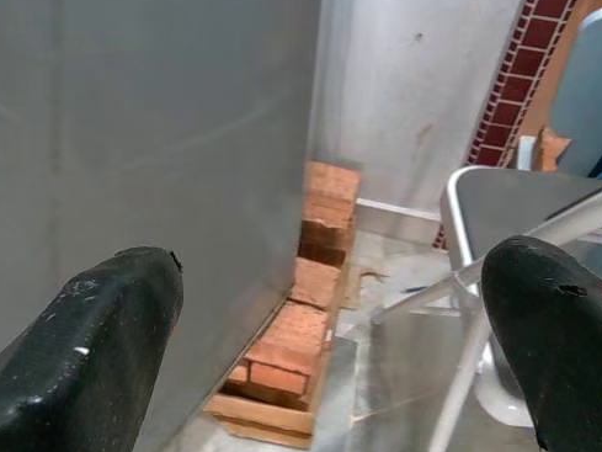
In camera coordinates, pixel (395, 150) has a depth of 109.3 centimeters.
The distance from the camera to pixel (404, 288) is 111.9 centimeters.
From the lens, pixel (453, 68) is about 94.7 centimeters away.
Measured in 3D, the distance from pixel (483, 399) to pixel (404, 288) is 58.4 centimeters.
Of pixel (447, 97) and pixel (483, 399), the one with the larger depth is pixel (447, 97).
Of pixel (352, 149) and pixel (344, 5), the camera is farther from pixel (352, 149).
